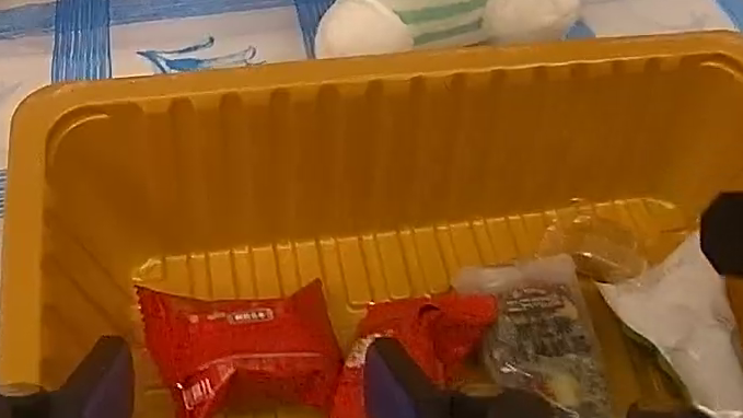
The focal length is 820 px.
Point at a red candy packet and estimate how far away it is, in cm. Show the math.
Pixel: (218, 350)
Endpoints: (156, 365), (330, 324)
Span in the image = sqrt((330 - 156)^2 + (365 - 324)^2) = 179 px
Physical span ≈ 5.5 cm
Distance from the camera = focal length * physical span / span in the image = 820 * 5.5 / 179 = 25.2 cm
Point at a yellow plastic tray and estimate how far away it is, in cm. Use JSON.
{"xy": [376, 177], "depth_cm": 28.2}
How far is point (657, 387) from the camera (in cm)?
25.4
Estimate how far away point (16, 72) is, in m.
0.37
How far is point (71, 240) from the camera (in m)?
0.24
